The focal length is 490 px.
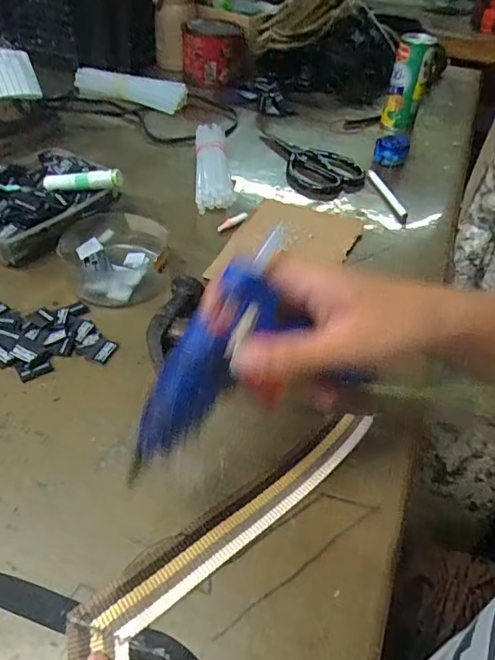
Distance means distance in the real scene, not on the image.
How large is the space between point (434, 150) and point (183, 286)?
51.2 cm

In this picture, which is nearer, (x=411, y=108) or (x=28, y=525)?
(x=28, y=525)

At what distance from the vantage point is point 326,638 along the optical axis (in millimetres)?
271

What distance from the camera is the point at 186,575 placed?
290 mm

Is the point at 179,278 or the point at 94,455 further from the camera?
the point at 179,278

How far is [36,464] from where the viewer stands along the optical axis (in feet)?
1.10

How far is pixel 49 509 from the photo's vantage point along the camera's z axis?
1.030 feet

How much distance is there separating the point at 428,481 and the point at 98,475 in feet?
1.89

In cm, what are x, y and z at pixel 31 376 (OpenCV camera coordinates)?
(-17.0, 3.6, 38.7)

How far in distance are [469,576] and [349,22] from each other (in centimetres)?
96.6

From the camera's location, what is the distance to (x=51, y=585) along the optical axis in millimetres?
280

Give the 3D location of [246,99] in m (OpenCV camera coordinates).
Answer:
(-0.002, -0.390, 0.835)

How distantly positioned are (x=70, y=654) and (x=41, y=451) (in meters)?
0.13

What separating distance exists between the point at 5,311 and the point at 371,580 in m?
0.36

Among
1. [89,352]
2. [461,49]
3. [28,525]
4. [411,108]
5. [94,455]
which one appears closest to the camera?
[28,525]

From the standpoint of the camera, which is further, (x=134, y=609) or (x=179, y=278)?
(x=179, y=278)

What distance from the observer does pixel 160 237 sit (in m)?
0.49

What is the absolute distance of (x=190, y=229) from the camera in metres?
0.56

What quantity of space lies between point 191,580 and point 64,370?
0.19 metres

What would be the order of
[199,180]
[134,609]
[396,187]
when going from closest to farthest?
[134,609] < [199,180] < [396,187]

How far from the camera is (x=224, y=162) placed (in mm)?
629

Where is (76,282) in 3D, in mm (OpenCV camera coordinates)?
(-161, -45, 465)

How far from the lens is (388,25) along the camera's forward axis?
3.127 feet
